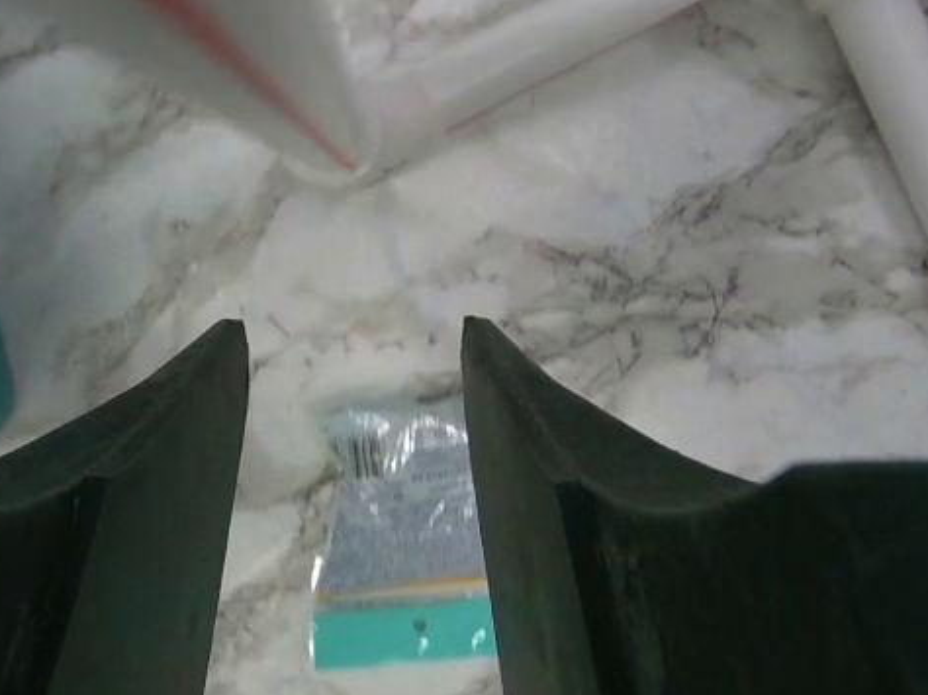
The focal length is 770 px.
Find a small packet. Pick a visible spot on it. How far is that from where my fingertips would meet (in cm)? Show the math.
Where the fingertips would meet: at (351, 339), depth ~ 14.9 cm
Small packet: at (402, 570), depth ~ 28.4 cm
Forward = object depth - fingertip depth = 28.4 - 14.9 = 13.5 cm
Right of the fingertips ~ 1.3 cm
Down from the fingertips ~ 10.4 cm
Distance = sqrt(forward**2 + right**2 + down**2) = sqrt(13.5**2 + 1.3**2 + 10.4**2) = 17.1 cm
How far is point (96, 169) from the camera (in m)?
0.286
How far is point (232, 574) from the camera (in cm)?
28.6
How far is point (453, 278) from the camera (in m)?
0.284
